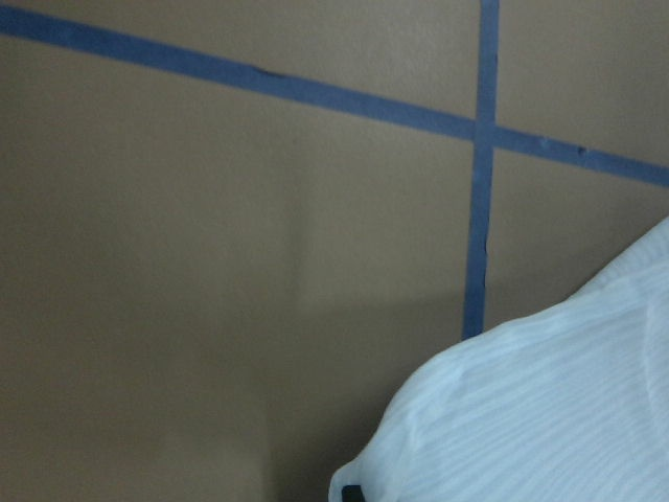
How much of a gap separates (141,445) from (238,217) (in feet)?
0.27

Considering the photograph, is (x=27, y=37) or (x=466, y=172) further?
(x=466, y=172)

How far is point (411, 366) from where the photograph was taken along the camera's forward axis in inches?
7.48

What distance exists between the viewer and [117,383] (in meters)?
0.16

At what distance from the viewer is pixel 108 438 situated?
0.16 metres

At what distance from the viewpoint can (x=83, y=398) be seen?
15.6cm

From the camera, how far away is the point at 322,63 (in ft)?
0.63

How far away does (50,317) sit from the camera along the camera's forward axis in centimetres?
15.6

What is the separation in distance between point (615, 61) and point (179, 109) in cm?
20.6

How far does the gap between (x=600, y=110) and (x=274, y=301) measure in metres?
0.18

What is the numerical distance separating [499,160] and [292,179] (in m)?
0.09

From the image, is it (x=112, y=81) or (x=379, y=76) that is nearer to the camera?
(x=112, y=81)

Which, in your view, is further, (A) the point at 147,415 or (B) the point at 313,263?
(B) the point at 313,263

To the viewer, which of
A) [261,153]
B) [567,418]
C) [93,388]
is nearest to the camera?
[93,388]

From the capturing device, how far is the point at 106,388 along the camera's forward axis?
0.519 ft

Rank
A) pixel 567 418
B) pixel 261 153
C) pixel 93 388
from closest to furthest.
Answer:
1. pixel 93 388
2. pixel 261 153
3. pixel 567 418

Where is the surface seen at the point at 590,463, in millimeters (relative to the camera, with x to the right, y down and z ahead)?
(108, 89, 205)

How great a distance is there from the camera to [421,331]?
0.19 meters

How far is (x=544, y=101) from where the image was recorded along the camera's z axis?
0.722ft

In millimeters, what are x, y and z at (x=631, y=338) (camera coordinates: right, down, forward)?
(133, 38, 217)

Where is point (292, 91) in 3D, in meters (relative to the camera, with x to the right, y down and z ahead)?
(-0.016, -0.062, 0.186)

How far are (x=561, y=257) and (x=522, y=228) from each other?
0.02 meters

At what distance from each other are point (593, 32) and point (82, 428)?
273 millimetres
